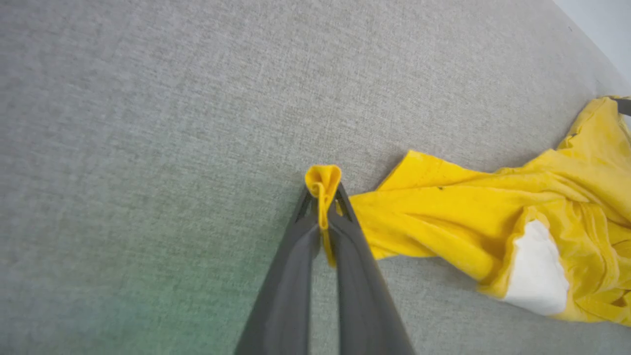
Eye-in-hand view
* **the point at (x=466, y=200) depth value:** 13 cm
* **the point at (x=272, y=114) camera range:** 11 cm
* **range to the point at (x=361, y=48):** 14 cm
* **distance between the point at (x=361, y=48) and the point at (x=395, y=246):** 11 cm
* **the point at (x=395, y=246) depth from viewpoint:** 12 cm
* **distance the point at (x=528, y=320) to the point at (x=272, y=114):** 21 cm
